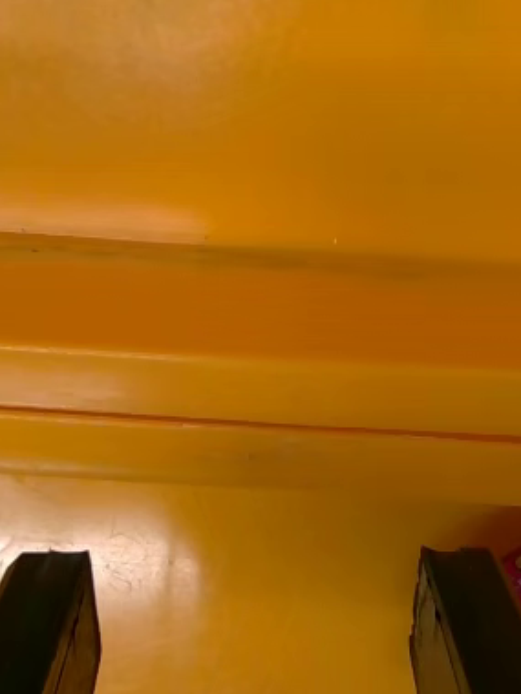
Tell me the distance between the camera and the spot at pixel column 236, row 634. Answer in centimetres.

26.2 centimetres

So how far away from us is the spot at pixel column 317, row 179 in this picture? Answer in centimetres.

19.9 centimetres

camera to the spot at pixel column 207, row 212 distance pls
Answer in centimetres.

20.3 centimetres

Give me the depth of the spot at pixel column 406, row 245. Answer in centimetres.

20.6 centimetres

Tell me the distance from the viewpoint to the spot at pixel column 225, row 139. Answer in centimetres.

19.4 centimetres

